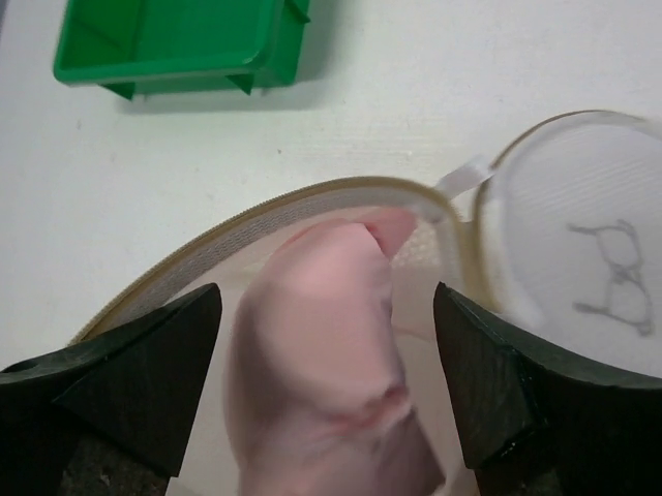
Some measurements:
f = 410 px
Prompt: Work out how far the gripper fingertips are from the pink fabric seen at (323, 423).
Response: Close to 43mm.

